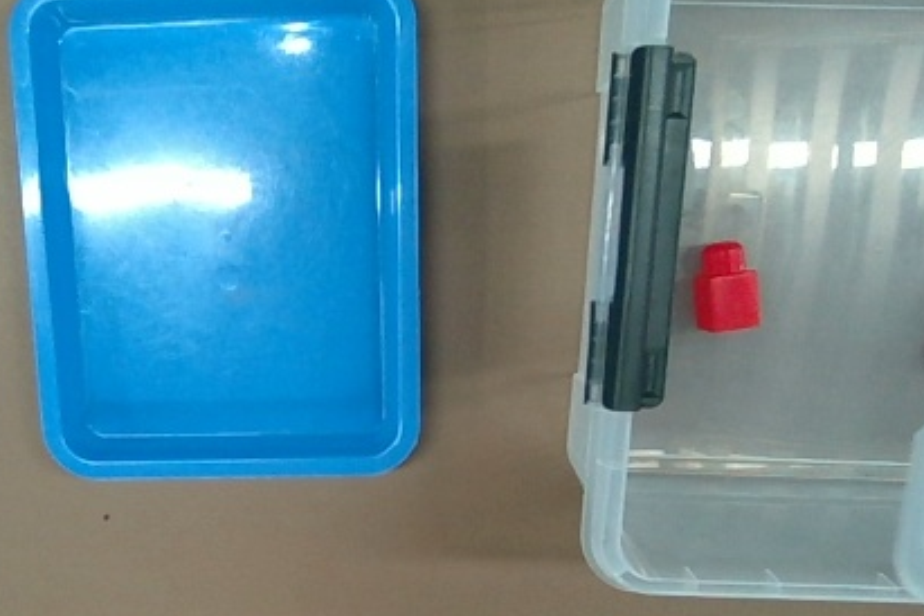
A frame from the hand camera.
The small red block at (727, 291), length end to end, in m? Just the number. 0.059
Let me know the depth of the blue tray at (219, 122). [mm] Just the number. 592
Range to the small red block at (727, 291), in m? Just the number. 0.565
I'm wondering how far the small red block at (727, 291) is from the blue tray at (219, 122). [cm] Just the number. 35.6
